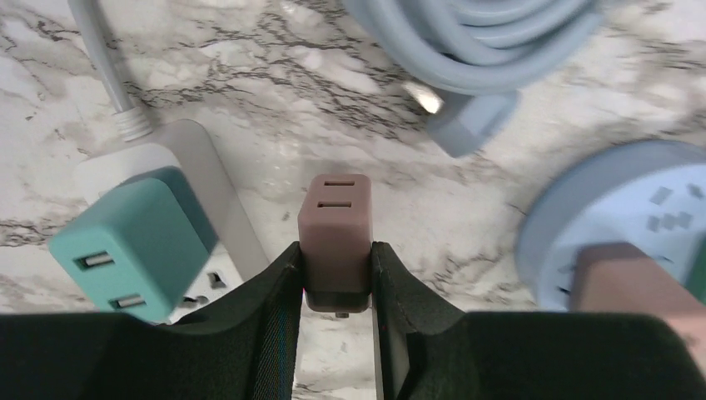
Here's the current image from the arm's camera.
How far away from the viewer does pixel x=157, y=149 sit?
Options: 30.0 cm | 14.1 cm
14.1 cm
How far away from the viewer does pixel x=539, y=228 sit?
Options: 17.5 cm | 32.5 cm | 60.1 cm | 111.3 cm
17.5 cm
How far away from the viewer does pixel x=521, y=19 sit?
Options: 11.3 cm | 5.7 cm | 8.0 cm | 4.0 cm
11.3 cm
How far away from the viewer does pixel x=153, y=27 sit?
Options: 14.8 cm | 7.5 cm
14.8 cm
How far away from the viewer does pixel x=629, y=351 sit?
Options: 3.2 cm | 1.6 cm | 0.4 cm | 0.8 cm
3.2 cm
